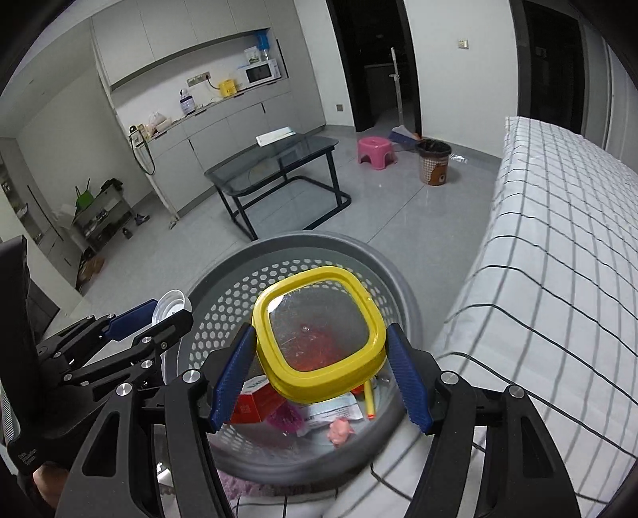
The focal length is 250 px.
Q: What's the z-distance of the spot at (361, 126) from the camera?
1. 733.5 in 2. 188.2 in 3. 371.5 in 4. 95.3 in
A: 4
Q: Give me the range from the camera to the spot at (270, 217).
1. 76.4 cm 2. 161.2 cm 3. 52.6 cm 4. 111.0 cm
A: 2
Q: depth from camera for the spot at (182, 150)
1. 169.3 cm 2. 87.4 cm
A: 1
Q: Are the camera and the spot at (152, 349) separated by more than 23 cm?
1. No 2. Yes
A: 1
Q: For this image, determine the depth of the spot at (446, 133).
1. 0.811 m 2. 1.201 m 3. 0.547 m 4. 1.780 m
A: 4
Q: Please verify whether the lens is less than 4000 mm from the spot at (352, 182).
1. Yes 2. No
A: 1
